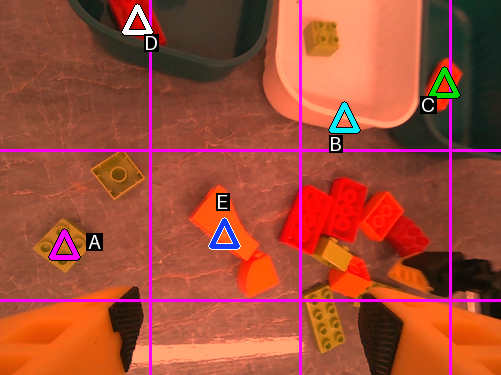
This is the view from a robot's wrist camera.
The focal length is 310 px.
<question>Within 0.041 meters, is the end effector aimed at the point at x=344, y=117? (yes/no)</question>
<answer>no</answer>
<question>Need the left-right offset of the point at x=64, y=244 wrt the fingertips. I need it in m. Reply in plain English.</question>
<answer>Maybe 0.149 meters left.</answer>
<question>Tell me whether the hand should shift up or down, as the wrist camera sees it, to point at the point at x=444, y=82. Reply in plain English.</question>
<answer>Camera frame says up.</answer>
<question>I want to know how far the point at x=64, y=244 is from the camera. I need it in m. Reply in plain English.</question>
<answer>Depth: 0.245 meters.</answer>
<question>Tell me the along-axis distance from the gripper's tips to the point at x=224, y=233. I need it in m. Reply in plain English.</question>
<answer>It's 0.160 meters.</answer>
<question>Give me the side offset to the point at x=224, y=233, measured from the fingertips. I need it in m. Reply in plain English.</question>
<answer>Roughly 0.024 meters left.</answer>
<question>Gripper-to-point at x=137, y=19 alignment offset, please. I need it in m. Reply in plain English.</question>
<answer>Shift it 0.103 meters left and 0.089 meters up.</answer>
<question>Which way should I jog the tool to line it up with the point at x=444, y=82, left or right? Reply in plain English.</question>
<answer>I'd say right.</answer>
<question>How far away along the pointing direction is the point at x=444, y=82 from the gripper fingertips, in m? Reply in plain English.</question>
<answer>0.349 meters along the approach axis.</answer>
